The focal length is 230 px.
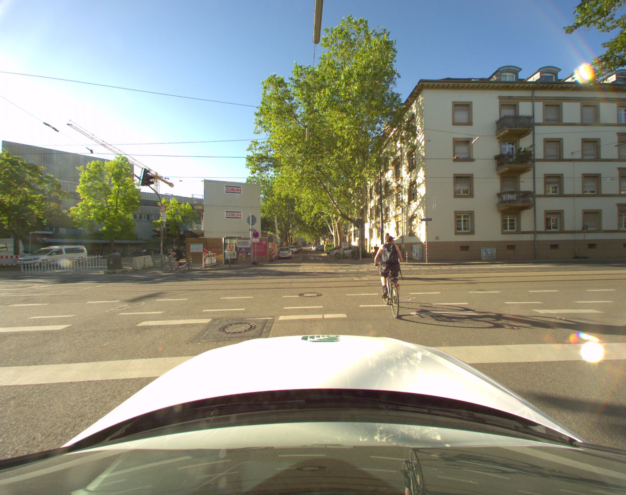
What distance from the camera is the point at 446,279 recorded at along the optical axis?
10.3 m

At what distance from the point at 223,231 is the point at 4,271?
1697 centimetres

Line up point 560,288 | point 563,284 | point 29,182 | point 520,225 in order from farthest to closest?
point 29,182 > point 520,225 > point 563,284 > point 560,288

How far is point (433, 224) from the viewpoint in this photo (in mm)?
20210

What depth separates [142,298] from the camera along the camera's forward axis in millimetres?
7311

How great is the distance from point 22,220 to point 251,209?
2013 cm

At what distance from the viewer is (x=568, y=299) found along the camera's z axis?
6537 mm

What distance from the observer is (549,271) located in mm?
12335

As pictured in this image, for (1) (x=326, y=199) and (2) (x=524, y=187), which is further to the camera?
(1) (x=326, y=199)

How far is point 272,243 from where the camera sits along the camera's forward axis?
96.7 feet

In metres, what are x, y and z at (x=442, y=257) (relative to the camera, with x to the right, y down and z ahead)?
(10.76, 0.99, 20.21)

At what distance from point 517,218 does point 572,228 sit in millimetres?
4968

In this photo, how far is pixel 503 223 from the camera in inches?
807

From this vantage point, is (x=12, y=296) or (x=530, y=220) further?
(x=530, y=220)

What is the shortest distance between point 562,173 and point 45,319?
32959 mm

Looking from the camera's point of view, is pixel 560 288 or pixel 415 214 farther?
pixel 415 214

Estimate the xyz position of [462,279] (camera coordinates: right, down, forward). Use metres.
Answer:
(6.38, 1.44, 10.30)

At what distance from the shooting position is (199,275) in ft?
45.4

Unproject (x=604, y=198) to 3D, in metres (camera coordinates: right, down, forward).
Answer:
(25.71, -4.18, 20.98)

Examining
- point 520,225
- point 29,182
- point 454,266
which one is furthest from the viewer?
point 29,182

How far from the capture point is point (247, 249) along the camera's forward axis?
82.6 feet

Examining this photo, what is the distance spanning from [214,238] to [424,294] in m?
22.2

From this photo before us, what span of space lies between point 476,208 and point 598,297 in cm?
1560
